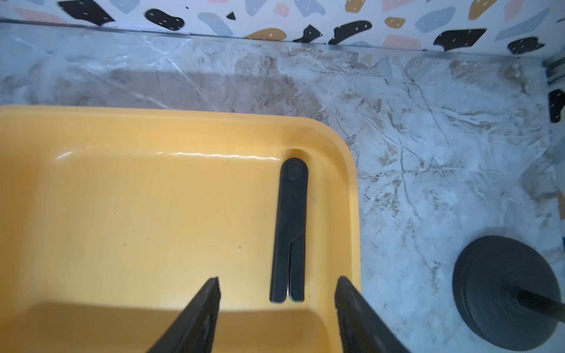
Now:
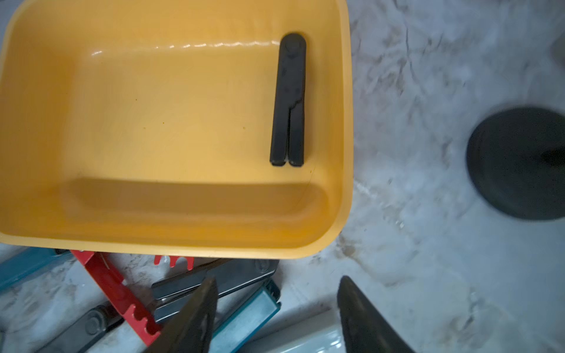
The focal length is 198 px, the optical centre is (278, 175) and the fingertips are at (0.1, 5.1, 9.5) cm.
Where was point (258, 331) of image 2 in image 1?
out of view
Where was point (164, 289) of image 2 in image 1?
out of view
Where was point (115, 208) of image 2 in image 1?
[86, 339]
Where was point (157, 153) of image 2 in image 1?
[140, 274]
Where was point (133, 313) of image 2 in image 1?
out of view
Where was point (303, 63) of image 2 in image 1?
[305, 192]
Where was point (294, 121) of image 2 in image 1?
[295, 254]
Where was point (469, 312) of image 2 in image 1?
out of view
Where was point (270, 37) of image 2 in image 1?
[270, 153]
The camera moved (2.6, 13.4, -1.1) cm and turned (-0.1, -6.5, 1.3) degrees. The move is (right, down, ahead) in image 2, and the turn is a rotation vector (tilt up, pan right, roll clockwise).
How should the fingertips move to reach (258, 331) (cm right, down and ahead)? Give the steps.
Match in image 1: out of view, so can't triangulate
Depth ≈ 19.8 cm
Right of the camera ≈ -2.0 cm
Down from the camera ≈ 14.6 cm
Offset = (right, down, depth) − fingertips = (-2.0, 14.6, 19.8) − (0.1, 5.1, 9.5) = (-2.1, 9.5, 10.3) cm
Between the fingers? no
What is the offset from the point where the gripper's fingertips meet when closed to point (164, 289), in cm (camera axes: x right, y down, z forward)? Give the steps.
Match in image 1: out of view, so can't triangulate
Depth ≈ 21.4 cm
Right of the camera ≈ -12.4 cm
Down from the camera ≈ 11.5 cm
Offset = (right, down, depth) − fingertips = (-12.4, 11.5, 21.4) − (0.1, 5.1, 9.5) = (-12.5, 6.4, 11.9) cm
Between the fingers? no
